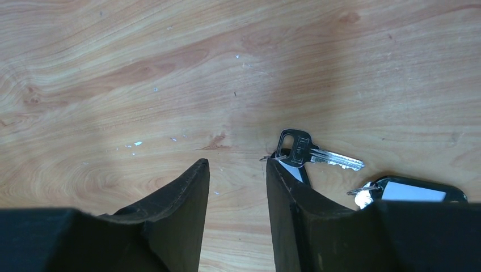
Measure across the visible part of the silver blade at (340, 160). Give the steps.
Actual size ≈ 3.1 cm
Edge pixels: (312, 155), (364, 165)
Apparent size = √((364 - 312)² + (165 - 155)²) = 53 px
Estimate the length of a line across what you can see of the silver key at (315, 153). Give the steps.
Actual size ≈ 5.3 cm
Edge pixels: (278, 143), (363, 167)
Apparent size = √((363 - 278)² + (167 - 143)²) = 88 px
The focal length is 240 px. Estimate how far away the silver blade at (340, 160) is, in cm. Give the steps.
Distance from the camera = focal length · actual size / apparent size = 240 · 3.1 / 53 = 14.0 cm
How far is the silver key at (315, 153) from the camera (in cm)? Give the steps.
Distance from the camera = focal length · actual size / apparent size = 240 · 5.3 / 88 = 14.5 cm
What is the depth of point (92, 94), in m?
0.20
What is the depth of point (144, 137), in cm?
20.0
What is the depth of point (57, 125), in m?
0.23
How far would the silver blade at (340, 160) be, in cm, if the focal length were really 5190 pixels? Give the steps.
Distance from the camera = focal length · actual size / apparent size = 5190 · 3.1 / 53 = 303.6 cm
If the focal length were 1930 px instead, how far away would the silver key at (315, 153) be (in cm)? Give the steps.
Distance from the camera = focal length · actual size / apparent size = 1930 · 5.3 / 88 = 116.2 cm
